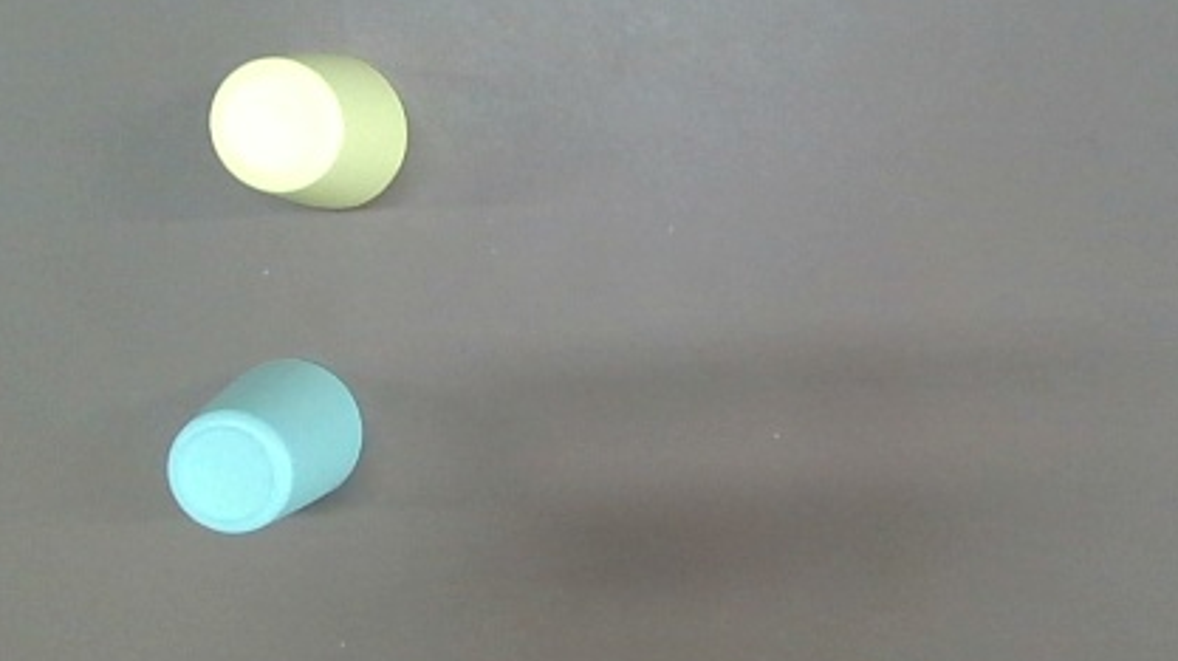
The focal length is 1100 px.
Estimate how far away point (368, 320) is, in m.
0.553
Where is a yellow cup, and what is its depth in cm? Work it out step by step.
Location: (309, 125)
Endpoints: (307, 55), (307, 204)
Apparent size = 204 - 55 = 149 px
Real size ≈ 6.3 cm
Depth = focal length × real size / apparent size = 1100 × 6.3 / 149 = 46.5 cm
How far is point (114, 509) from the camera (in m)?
0.568
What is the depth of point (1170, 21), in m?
0.529
